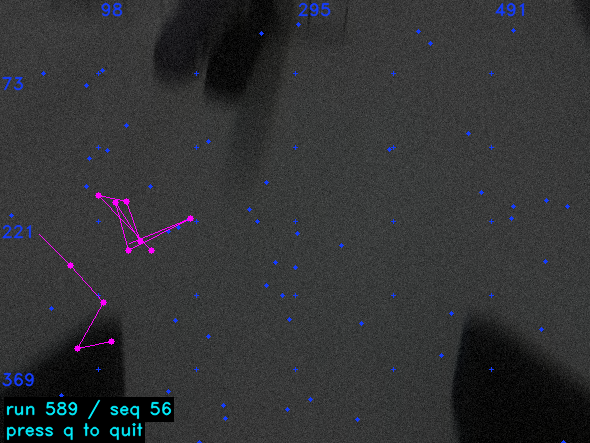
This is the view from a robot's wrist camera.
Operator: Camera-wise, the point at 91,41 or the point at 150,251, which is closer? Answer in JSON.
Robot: {"answer": "point at 150,251"}
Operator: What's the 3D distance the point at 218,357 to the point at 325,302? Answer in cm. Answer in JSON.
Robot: {"answer_cm": 7.9}
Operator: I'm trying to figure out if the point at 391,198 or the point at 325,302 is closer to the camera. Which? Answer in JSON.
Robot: {"answer": "point at 325,302"}
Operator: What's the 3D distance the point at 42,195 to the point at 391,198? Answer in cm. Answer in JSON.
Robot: {"answer_cm": 26.3}
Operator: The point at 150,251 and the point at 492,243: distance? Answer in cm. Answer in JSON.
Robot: {"answer_cm": 24.8}
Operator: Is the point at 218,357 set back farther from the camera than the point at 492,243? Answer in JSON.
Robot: {"answer": false}
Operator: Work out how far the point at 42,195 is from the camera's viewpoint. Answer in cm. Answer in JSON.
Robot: {"answer_cm": 43.9}
